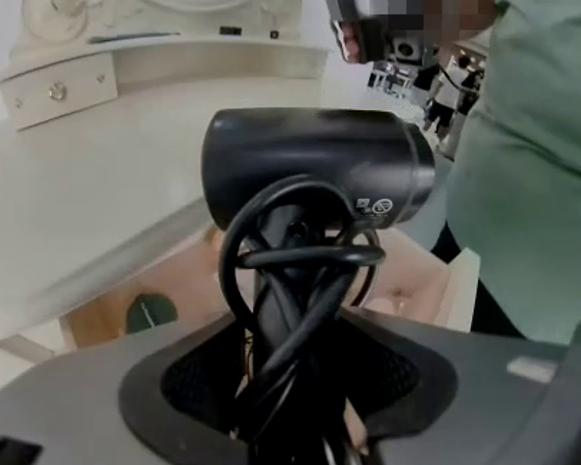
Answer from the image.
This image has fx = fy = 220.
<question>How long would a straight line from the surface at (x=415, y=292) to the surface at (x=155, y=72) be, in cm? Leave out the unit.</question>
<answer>56.7</answer>
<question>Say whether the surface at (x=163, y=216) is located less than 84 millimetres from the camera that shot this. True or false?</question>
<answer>False</answer>
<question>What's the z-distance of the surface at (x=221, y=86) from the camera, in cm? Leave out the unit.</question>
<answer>33.9</answer>
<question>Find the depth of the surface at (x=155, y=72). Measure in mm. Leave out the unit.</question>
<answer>305</answer>
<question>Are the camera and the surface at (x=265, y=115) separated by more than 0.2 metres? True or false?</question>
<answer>False</answer>
